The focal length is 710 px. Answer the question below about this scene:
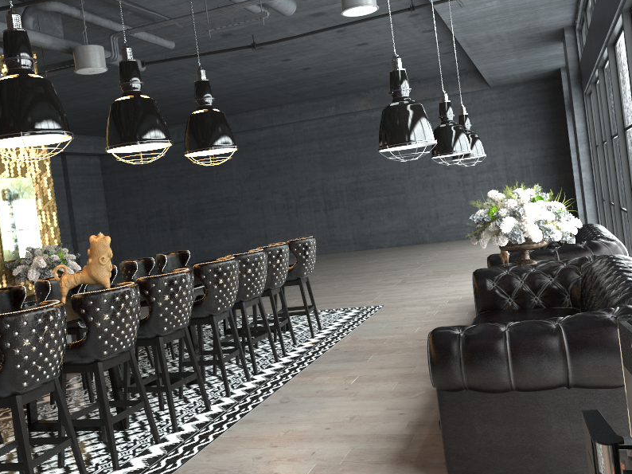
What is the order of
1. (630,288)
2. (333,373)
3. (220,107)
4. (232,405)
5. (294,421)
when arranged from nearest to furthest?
(630,288), (294,421), (232,405), (333,373), (220,107)

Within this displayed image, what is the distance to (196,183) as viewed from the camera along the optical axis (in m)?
21.2

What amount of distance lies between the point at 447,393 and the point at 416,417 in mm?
1256

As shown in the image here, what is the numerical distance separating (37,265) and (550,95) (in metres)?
13.6

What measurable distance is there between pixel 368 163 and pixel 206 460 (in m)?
15.7

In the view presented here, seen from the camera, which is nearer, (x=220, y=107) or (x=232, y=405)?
(x=232, y=405)

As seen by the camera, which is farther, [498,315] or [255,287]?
[255,287]

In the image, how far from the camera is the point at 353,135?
19.5 metres

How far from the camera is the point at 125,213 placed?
22.0 m

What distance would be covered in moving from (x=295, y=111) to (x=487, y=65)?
6.69 meters

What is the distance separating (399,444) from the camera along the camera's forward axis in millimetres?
4161

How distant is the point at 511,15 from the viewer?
10302 millimetres

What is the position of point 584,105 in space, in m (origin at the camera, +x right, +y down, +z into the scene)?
(4.43, -2.17, 11.67)

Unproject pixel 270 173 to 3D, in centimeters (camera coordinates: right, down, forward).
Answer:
(-133, -185, 2037)

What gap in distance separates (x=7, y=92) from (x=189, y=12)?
5.37 m

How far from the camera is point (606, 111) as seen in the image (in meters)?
8.57

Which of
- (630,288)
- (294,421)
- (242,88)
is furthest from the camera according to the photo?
(242,88)

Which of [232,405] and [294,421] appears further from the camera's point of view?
[232,405]

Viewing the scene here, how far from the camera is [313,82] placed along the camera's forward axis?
16.8 m

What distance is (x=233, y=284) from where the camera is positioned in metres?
5.78

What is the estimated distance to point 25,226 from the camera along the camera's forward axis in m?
9.40

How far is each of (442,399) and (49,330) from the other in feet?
6.79

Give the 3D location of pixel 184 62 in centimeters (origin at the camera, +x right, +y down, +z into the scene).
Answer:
(-242, -320, 1284)
